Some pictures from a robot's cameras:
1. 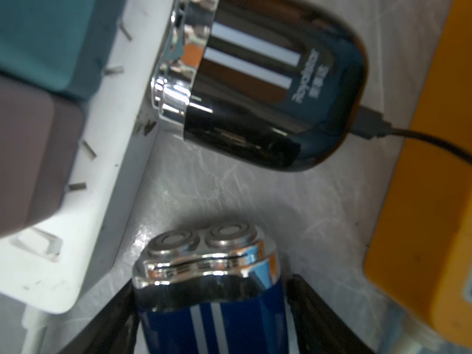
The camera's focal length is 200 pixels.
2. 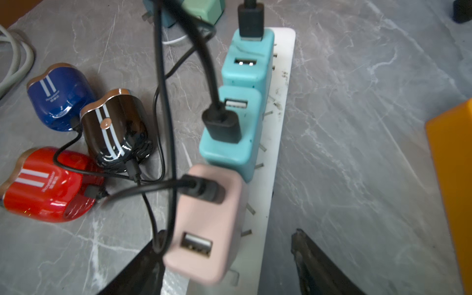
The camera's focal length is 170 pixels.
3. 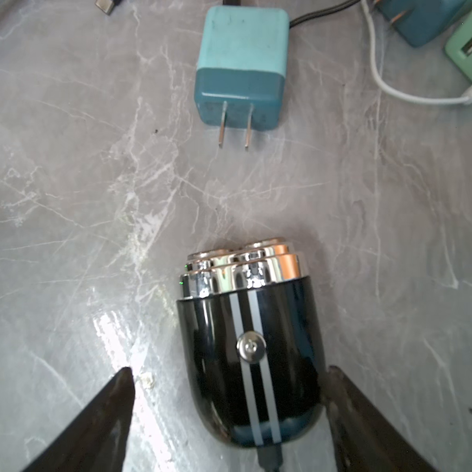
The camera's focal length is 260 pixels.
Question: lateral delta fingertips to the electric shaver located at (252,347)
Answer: 8mm to the right

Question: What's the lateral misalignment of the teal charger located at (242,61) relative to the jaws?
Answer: 5mm to the right

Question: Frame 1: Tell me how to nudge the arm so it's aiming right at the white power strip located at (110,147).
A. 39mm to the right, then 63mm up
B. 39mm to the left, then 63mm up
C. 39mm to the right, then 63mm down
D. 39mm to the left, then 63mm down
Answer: B

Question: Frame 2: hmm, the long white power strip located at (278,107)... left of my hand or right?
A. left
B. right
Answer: B

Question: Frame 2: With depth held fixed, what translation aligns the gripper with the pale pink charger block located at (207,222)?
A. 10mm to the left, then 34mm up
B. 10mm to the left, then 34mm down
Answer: A

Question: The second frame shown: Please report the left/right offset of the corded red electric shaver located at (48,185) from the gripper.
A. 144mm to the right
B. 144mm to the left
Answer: B

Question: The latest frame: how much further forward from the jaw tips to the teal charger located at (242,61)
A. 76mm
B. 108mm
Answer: A

